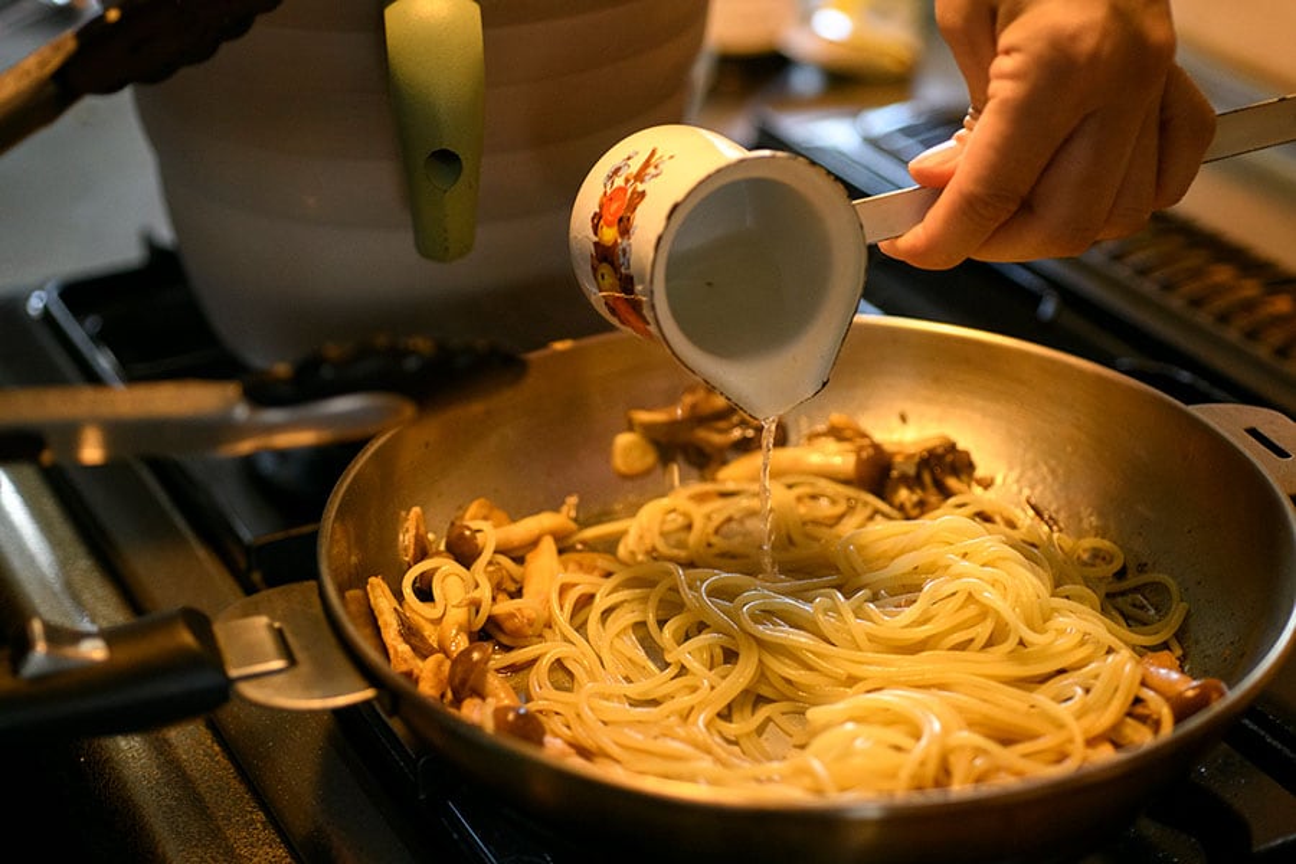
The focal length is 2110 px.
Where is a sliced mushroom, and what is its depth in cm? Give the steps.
Pixel: (1180, 684)
Edge pixels: (1142, 663), (1211, 703)
Size in the image = sqrt((1211 - 1142)^2 + (703 - 663)^2) = 80 px
Physical size ≈ 2.0 cm
Distance = focal length * physical size / size in the image = 2110 * 2.0 / 80 = 52.8 cm
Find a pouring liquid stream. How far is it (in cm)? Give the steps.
Pixel: (768, 497)
Edge pixels: (766, 418), (768, 578)
Size in the image = sqrt((768 - 766)^2 + (578 - 418)^2) = 160 px
Physical size ≈ 4.6 cm
Distance = focal length * physical size / size in the image = 2110 * 4.6 / 160 = 60.7 cm
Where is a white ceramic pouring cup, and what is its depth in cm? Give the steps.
Pixel: (722, 261)
Edge pixels: (595, 166), (840, 347)
Size in the image = sqrt((840 - 595)^2 + (347 - 166)^2) = 305 px
Physical size ≈ 8.2 cm
Distance = focal length * physical size / size in the image = 2110 * 8.2 / 305 = 56.7 cm
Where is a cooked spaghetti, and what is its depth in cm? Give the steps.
Pixel: (808, 642)
Edge pixels: (376, 608), (1200, 683)
Size in the image = sqrt((1200 - 376)^2 + (683 - 608)^2) = 827 px
Physical size ≈ 23.0 cm
Distance = focal length * physical size / size in the image = 2110 * 23.0 / 827 = 58.7 cm
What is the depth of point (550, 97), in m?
0.623
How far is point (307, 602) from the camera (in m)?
0.520
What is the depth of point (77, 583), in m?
0.612
